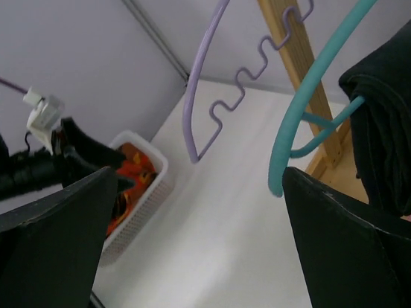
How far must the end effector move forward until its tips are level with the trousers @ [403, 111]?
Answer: The remaining forward travel before the fingers are even with the trousers @ [403, 111] is 3.1 in.
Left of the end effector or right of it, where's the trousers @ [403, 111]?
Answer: Relative to the end effector, the trousers @ [403, 111] falls on the right.
